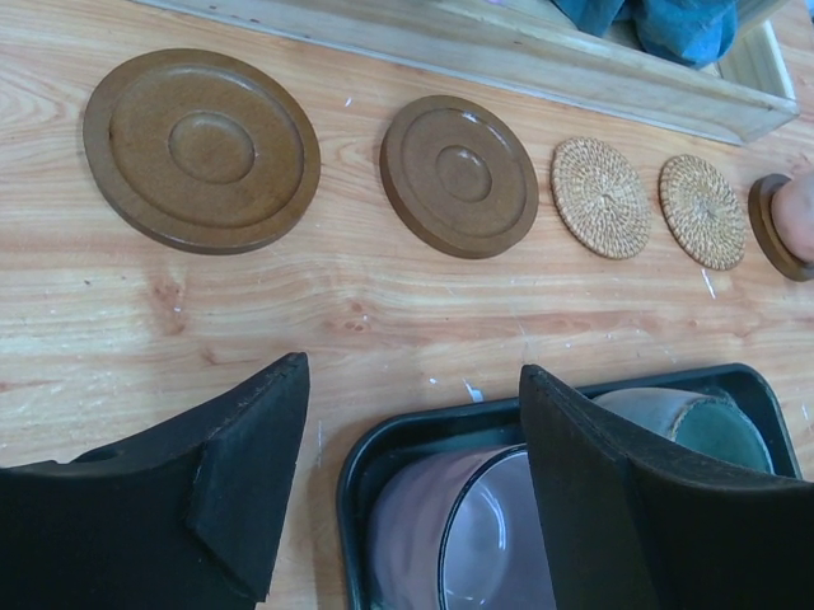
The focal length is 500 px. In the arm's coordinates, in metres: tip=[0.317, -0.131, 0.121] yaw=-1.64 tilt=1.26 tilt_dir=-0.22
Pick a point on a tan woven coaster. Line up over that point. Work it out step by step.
Tan woven coaster: at (600, 200)
Spot straight below the gripper: (320, 415)
Error right in the image ~ 0.195 m
Error up in the image ~ 0.171 m
Image right, in the arm's axes = (cos(yaw), sin(yaw)) = (cos(-1.64), sin(-1.64)) = (-0.069, -0.998)
Image up, in the arm's axes = (-sin(yaw), cos(yaw)) = (0.998, -0.069)
Move = error right * image right + error up * image up = 0.195 * (-0.069, -0.998) + 0.171 * (0.998, -0.069) = (0.157, -0.206) m
Goal = tip + move = (0.317, -0.131) + (0.157, -0.206) = (0.474, -0.337) m
Length of the move = sqrt(0.157**2 + (-0.206)**2) = 0.259 m
Lined up before the move (within 0.02 m)? 0.259 >= 0.02, so no
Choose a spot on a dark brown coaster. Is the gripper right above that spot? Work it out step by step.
Dark brown coaster: at (201, 149)
Spot straight below the gripper: (320, 415)
Error right in the image ~ -0.075 m
Error up in the image ~ 0.123 m
Image right, in the arm's axes = (cos(yaw), sin(yaw)) = (cos(-1.64), sin(-1.64)) = (-0.069, -0.998)
Image up, in the arm's axes = (-sin(yaw), cos(yaw)) = (0.998, -0.069)
Move = error right * image right + error up * image up = -0.075 * (-0.069, -0.998) + 0.123 * (0.998, -0.069) = (0.128, 0.066) m
Goal = tip + move = (0.317, -0.131) + (0.128, 0.066) = (0.445, -0.065) m
Length of the move = sqrt(0.128**2 + 0.066**2) = 0.144 m
Lined up (within 0.02 m)? 0.144 >= 0.02, so no
